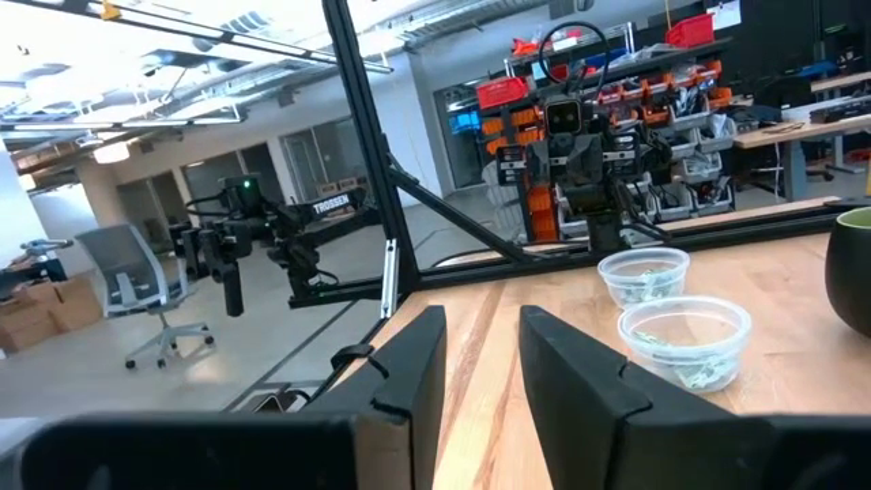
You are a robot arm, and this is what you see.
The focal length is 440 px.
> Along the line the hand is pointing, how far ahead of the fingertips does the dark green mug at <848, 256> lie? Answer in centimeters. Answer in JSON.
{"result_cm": 24.6}
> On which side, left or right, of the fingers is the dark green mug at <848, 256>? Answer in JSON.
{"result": "right"}
